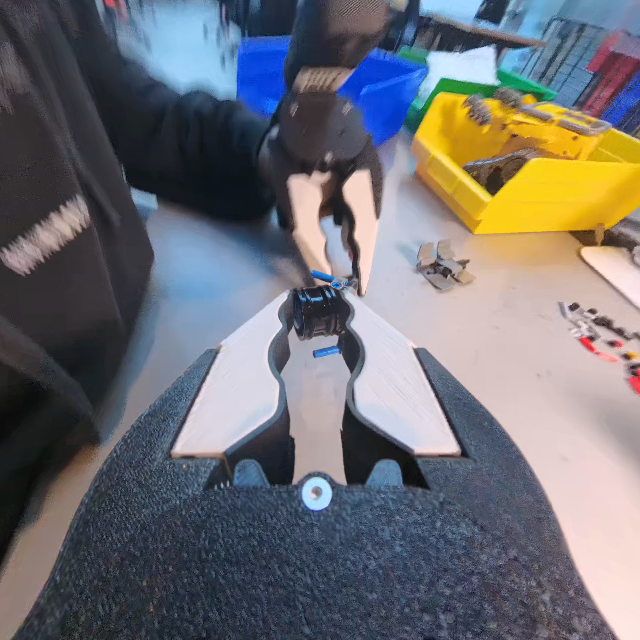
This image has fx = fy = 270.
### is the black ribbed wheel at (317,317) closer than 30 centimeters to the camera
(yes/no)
Yes

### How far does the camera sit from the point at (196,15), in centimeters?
396.6 centimeters

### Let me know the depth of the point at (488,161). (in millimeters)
376 millimeters

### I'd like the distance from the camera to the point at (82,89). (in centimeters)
17.2 centimeters

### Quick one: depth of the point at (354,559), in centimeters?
4.3 centimeters

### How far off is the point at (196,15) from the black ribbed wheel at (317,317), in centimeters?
617.6 centimeters

